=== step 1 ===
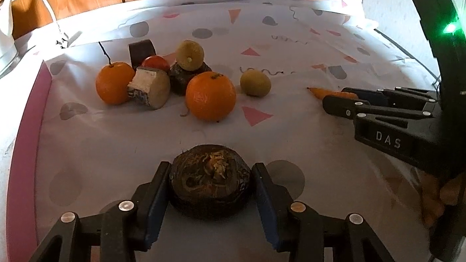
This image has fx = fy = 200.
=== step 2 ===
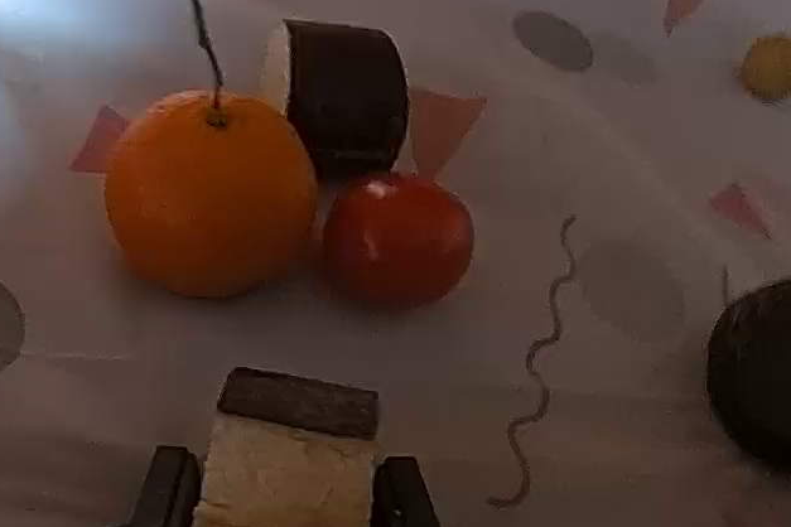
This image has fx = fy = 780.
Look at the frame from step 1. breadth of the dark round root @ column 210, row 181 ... 4 cm
